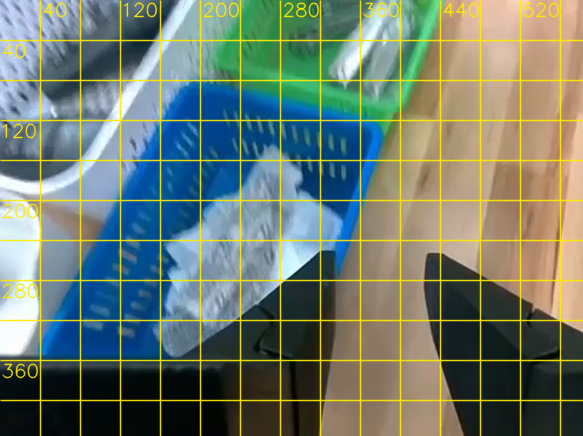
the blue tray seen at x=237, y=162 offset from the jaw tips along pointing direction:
16.5 centimetres.
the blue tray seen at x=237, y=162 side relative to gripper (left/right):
Left.
